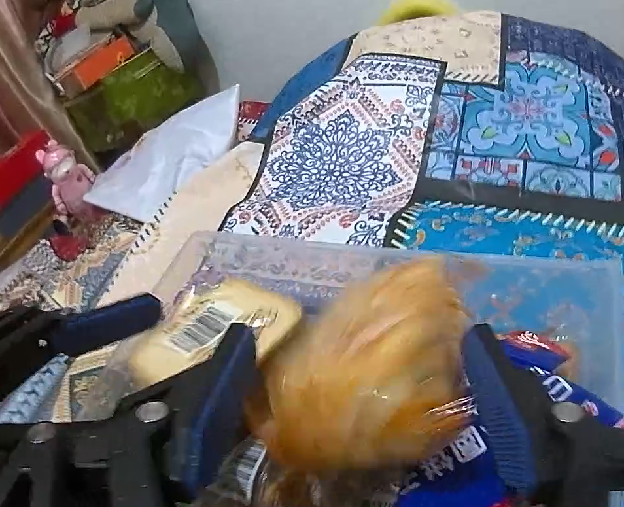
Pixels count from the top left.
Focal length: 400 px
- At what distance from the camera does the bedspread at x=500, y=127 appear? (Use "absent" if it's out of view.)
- Roughly 35.3 centimetres from the viewpoint.
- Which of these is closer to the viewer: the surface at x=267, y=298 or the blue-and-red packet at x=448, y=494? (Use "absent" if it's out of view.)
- Looks like the blue-and-red packet at x=448, y=494.
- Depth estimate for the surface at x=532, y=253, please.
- It's 25.0 centimetres away.
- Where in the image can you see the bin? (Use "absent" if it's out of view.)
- x=566, y=278
